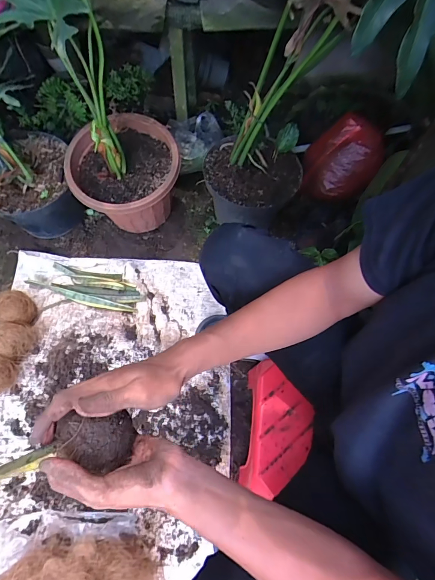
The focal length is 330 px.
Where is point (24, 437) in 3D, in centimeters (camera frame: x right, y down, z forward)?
(-46.3, 35.4, 80.3)

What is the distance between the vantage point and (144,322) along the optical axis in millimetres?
929

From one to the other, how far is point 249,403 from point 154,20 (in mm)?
975

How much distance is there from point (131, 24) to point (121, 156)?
29.2cm

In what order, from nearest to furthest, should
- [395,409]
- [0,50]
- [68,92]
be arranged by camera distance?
[395,409], [0,50], [68,92]

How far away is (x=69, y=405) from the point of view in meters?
0.307

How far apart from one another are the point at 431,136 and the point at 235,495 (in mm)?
761

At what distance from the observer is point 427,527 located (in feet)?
0.912

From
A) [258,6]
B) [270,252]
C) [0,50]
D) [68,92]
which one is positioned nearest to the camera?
[270,252]

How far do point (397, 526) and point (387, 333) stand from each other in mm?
194

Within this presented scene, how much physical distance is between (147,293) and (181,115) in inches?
22.64

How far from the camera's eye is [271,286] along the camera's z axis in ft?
1.541

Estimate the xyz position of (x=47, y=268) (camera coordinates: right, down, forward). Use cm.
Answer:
(-49.7, -6.2, 98.0)

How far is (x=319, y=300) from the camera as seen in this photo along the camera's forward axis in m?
0.423

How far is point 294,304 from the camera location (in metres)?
0.421

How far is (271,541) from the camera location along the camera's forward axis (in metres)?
0.314

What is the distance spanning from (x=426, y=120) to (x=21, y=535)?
137.3 centimetres

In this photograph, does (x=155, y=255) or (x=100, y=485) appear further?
(x=155, y=255)

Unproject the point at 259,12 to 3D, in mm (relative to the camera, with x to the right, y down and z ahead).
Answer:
(99, -648, 782)

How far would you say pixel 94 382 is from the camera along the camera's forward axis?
33.1 centimetres

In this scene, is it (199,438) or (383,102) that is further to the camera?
(383,102)

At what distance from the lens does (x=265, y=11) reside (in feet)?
2.552

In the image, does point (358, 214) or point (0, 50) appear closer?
point (358, 214)
